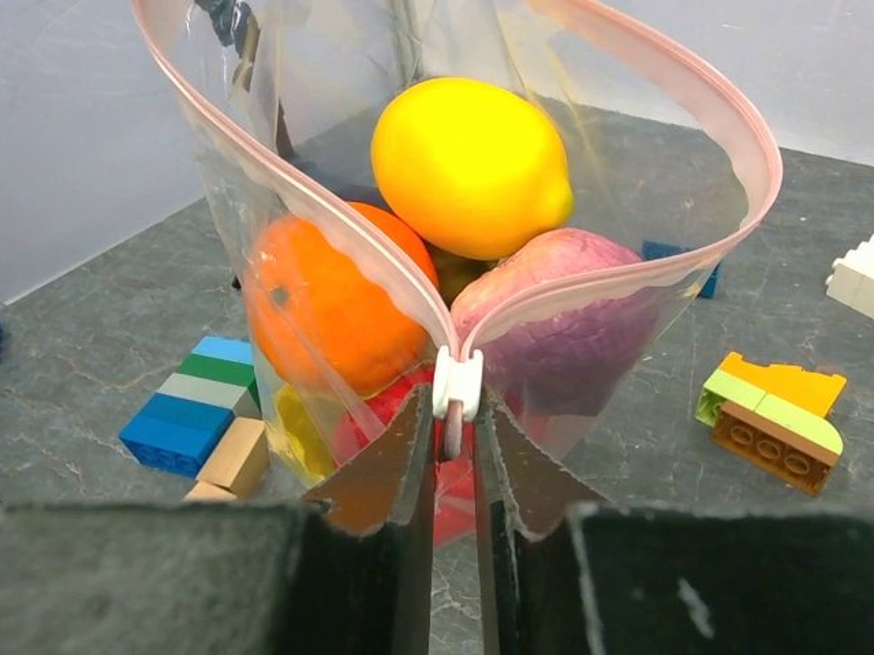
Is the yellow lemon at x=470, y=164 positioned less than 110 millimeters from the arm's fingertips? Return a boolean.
True
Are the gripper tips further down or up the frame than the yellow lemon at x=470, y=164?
Down
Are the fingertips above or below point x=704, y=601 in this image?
Above
